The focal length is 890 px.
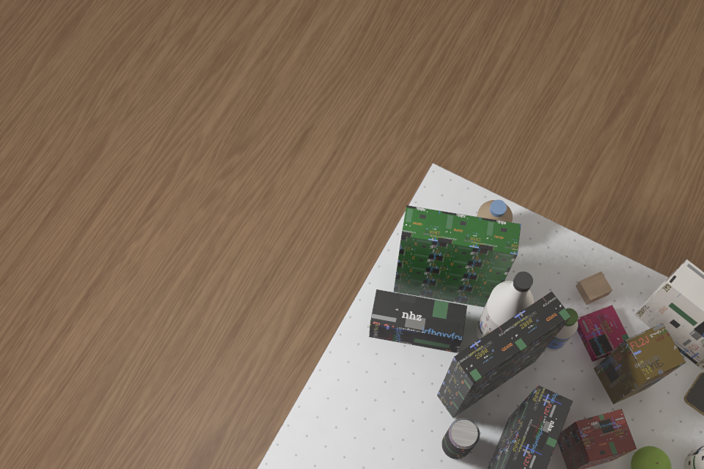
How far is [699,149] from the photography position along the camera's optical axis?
9.267 feet

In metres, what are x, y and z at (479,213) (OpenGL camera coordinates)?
(0.242, 0.040, -1.696)

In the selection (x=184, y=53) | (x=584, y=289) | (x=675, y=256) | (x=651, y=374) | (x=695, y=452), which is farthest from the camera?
(x=184, y=53)

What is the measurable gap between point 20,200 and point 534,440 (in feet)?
6.426

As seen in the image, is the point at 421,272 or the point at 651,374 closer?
the point at 651,374

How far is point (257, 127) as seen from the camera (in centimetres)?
285.4

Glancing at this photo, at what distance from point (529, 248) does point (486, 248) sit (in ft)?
1.138

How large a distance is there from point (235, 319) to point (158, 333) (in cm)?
22.6

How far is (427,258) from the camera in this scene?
154.2 centimetres

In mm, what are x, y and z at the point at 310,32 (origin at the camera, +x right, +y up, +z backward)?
(-139, 676, -2986)

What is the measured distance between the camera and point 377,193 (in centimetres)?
276.7

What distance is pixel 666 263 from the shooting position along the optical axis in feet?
8.801

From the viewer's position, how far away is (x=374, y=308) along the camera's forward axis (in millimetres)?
1635

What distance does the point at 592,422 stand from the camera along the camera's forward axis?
1497 millimetres

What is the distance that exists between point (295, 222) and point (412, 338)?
3.711 feet

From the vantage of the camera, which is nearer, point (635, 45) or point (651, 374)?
point (651, 374)

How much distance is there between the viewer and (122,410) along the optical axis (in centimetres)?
251.9
